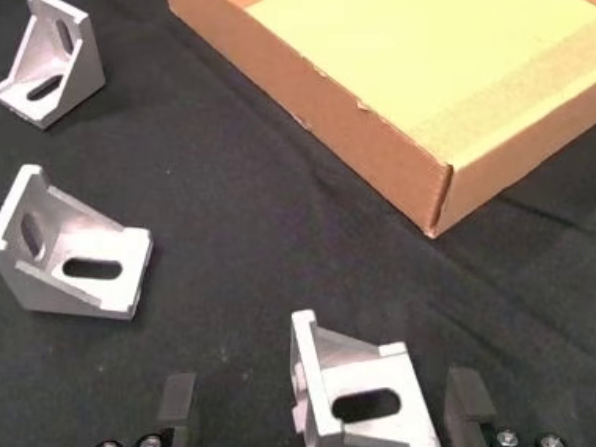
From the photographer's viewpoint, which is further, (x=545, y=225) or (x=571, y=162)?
(x=571, y=162)

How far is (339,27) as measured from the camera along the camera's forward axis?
0.33 m

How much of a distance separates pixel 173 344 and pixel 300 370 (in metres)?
0.05

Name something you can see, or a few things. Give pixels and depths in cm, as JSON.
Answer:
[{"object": "box", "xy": [450, 33], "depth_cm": 32.4}]

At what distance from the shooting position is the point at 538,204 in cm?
25.6

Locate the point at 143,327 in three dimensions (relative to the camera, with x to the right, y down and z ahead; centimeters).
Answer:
(-5.4, 3.6, 21.7)

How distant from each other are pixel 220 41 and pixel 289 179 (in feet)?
0.30

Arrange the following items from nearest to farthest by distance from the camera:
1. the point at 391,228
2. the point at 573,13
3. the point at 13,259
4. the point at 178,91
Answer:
the point at 13,259 < the point at 391,228 < the point at 178,91 < the point at 573,13

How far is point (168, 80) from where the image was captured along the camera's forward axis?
0.966 ft

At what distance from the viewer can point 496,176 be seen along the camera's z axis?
24.1 cm

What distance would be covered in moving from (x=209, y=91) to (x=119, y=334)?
128mm

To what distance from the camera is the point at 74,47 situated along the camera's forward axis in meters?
0.28

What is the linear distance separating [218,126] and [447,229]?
0.11 m

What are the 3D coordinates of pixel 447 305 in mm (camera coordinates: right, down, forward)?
(54, 29, 227)

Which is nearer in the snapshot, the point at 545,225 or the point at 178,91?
the point at 545,225

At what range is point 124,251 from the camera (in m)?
0.23

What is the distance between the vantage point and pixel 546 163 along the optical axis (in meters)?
0.27

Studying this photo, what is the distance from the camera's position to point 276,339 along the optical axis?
216 mm
